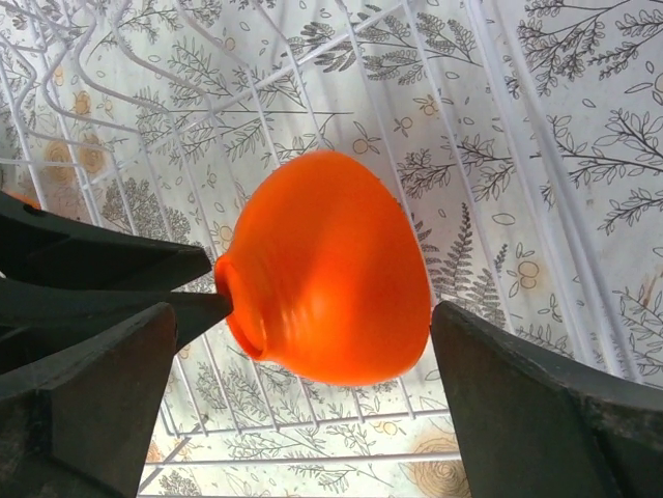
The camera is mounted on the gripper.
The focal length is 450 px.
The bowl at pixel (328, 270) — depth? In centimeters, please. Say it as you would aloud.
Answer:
seventeen centimetres
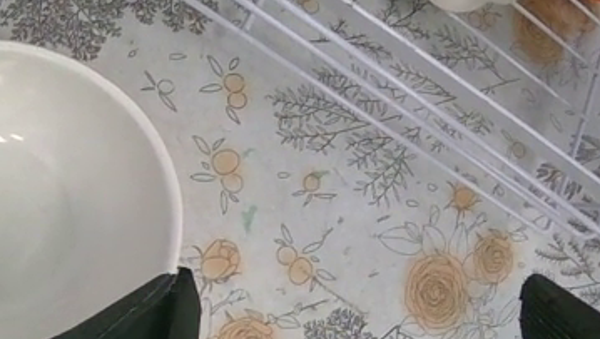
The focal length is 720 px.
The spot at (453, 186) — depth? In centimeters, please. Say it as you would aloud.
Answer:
thirty-eight centimetres
